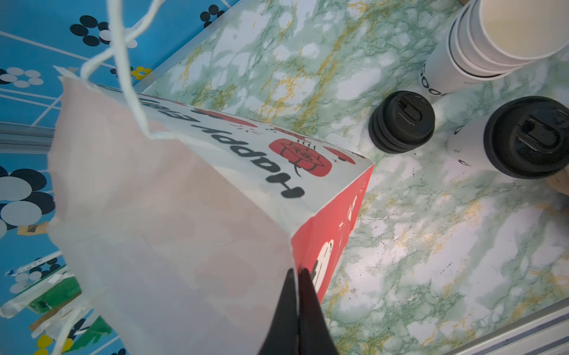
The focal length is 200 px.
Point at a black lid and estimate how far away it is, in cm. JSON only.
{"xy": [526, 133], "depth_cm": 21.8}
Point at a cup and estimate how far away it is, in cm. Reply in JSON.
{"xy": [520, 30], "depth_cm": 18.6}
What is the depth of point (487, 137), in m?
0.238
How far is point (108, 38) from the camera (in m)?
0.348
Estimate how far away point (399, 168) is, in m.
0.353
